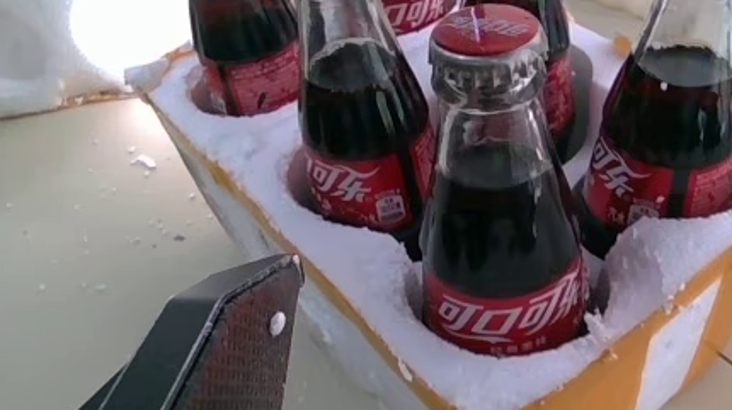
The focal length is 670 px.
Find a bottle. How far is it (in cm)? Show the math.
Pixel: (504, 271)
Opposite edges: (505, 5), (505, 354)
Apparent size = 354 − 5 = 349 px
Real size ≈ 9.5 cm
Depth = focal length × real size ÷ apparent size = 670 × 9.5 ÷ 349 = 18.2 cm
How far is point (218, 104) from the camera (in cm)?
29.4
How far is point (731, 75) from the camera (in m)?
0.20
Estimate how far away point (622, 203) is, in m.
0.23
